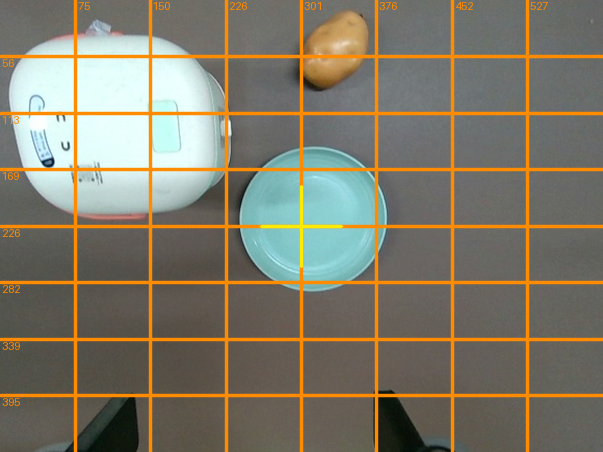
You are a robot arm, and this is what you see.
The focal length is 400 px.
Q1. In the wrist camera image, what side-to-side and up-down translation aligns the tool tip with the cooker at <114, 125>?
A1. left by 14.4 cm; up by 13.8 cm

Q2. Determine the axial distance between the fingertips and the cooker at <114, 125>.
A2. 22.0 cm

